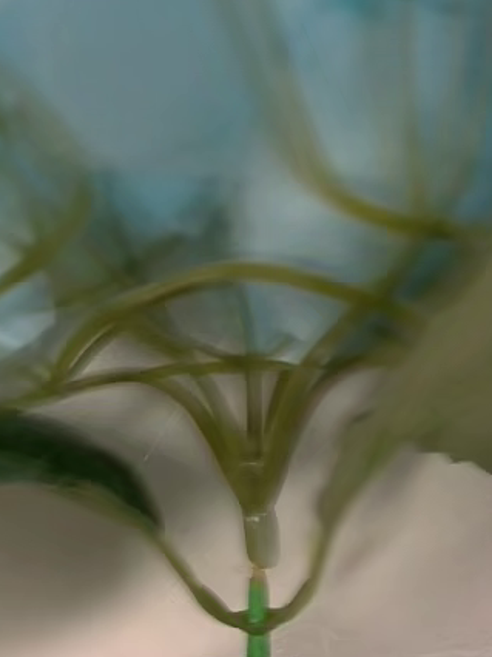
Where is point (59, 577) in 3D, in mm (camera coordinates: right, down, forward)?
(-39, 52, 122)

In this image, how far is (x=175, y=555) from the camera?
121 millimetres

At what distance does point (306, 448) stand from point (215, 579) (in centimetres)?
3.3

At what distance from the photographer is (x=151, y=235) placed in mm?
124

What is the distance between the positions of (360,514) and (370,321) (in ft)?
0.126

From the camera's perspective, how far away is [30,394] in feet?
0.409

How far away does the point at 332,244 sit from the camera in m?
0.122

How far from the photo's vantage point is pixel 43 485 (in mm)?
123

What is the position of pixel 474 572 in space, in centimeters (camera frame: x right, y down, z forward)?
(4.6, 4.9, 11.5)

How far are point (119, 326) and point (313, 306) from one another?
0.039 m

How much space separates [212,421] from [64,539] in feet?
0.129

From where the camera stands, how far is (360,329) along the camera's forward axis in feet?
0.395

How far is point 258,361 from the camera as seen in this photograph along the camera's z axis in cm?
12.2

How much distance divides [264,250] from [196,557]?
64 mm

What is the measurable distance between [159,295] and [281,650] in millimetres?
77

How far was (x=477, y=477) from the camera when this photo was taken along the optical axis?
0.114 m

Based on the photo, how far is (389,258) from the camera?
0.121m

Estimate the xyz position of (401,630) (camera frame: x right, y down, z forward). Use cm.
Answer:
(3.2, 6.1, 11.7)
